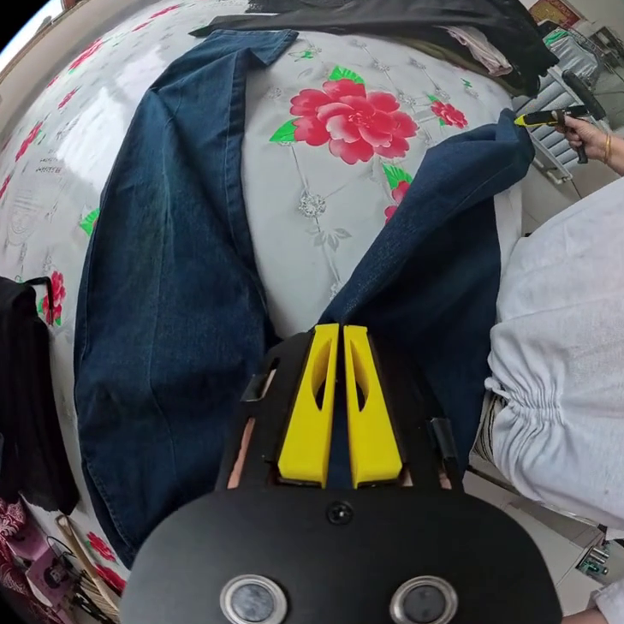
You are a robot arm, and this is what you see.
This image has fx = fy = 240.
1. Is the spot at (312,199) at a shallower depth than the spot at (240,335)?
Nope.
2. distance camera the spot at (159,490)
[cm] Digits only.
21.0
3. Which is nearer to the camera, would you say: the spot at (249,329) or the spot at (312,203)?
spot at (249,329)
